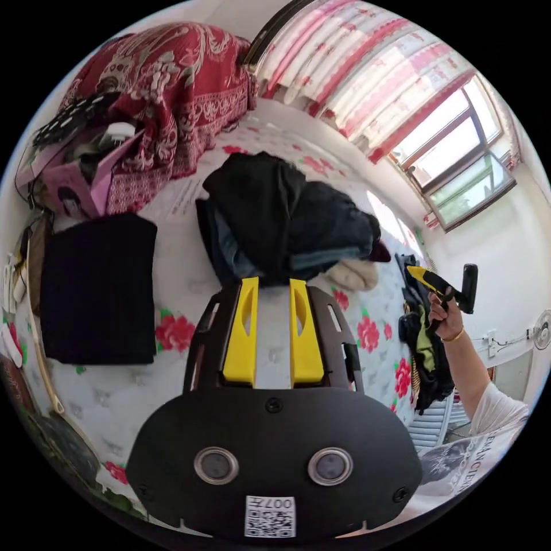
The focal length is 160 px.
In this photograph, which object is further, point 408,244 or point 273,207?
point 408,244

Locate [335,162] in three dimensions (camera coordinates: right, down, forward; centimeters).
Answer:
(45.4, -90.1, 100.7)

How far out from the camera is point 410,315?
1.994ft

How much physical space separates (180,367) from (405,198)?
2.08 metres

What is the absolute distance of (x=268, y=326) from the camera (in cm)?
32.6

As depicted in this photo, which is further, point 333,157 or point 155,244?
point 333,157

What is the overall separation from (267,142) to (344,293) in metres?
0.85

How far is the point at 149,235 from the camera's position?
0.24 metres

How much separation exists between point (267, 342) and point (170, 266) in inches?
9.67

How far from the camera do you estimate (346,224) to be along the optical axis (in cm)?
26.7

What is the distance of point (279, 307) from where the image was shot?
355 mm

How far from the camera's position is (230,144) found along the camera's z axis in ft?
1.76

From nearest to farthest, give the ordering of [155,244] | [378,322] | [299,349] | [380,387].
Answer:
[299,349]
[155,244]
[380,387]
[378,322]

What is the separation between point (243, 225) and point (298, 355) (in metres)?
0.20

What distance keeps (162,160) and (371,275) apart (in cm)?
66.3

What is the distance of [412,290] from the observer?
702mm

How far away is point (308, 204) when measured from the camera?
0.834ft

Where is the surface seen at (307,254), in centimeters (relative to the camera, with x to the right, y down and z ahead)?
(4.9, -3.9, 24.8)

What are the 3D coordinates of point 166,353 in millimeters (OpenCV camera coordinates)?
(-189, 126, 219)

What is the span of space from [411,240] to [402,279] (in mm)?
900

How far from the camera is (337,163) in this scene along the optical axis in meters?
1.02

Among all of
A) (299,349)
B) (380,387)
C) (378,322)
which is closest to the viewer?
(299,349)

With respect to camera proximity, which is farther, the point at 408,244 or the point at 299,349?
the point at 408,244
